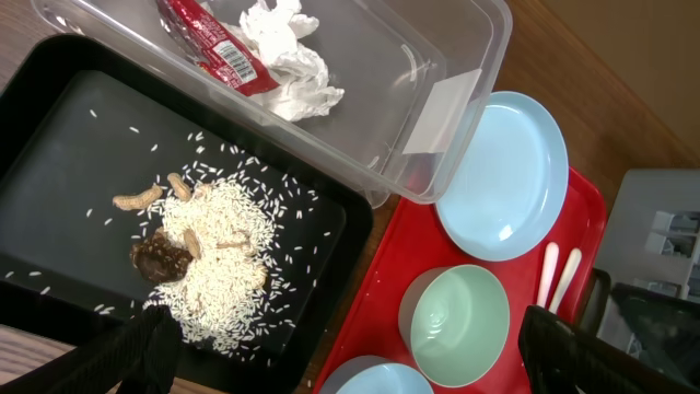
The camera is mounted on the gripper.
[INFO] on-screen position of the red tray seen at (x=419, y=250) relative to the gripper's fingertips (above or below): above
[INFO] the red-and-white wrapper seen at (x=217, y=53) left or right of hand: left
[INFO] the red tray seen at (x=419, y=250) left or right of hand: right
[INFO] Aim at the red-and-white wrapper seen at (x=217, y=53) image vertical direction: up
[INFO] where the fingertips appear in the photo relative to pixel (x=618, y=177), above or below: below
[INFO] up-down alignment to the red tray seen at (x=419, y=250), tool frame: down 0.143 m
